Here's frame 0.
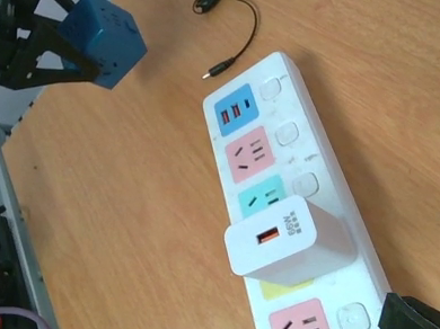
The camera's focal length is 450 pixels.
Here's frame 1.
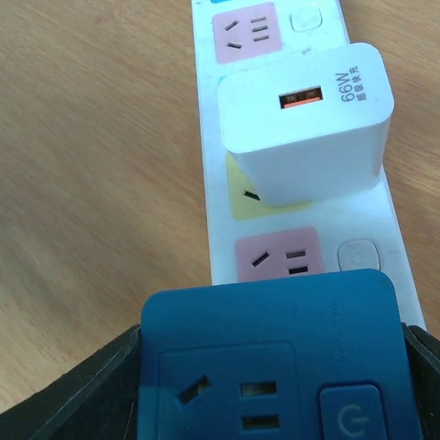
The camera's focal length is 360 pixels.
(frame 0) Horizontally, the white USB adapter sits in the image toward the right.
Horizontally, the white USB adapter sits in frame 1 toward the right.
